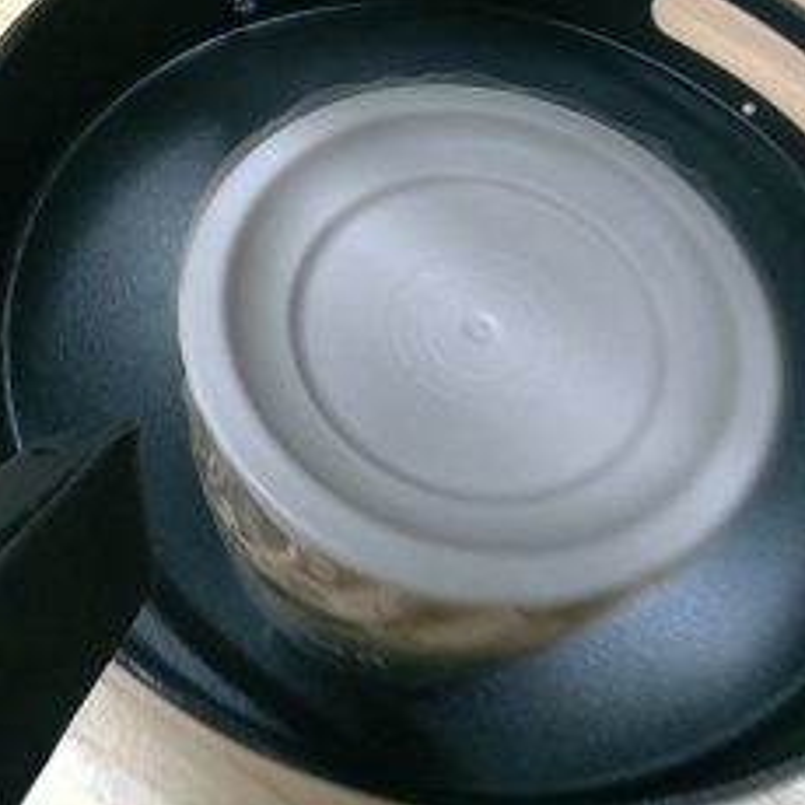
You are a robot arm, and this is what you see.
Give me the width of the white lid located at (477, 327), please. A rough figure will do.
8 centimeters

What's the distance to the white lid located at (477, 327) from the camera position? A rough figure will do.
11 centimeters

